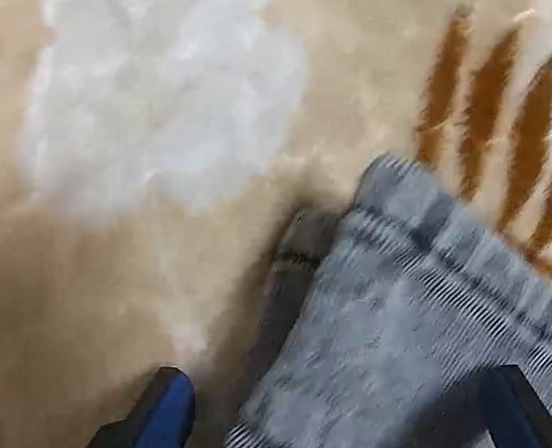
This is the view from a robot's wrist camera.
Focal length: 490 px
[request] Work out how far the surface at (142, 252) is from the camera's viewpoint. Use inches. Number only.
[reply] 4.7
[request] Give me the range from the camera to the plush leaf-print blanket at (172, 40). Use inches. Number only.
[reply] 4.9
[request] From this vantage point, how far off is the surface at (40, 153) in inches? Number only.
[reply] 4.7
